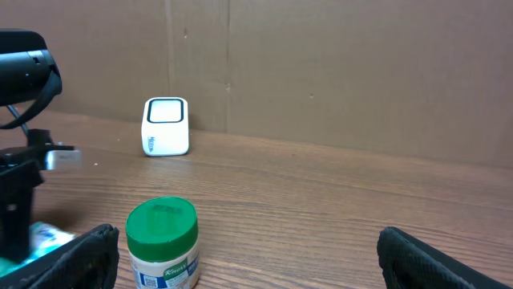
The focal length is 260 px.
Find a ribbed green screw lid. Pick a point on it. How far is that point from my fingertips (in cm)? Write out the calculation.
Where the fingertips would meet: at (253, 239), depth ≈ 9.5 cm
Ribbed green screw lid: at (163, 219), depth ≈ 24.7 cm
Forward = object depth - fingertip depth = 24.7 - 9.5 = 15.2 cm
Right of the fingertips ≈ -8.6 cm
Down from the fingertips ≈ 3.8 cm
Straight-line distance = √(forward² + right² + down²) = √(15.2² + (-8.6)² + 3.8²) = 17.9 cm
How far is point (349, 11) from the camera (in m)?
0.508
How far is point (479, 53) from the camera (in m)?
0.494
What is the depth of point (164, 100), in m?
0.570
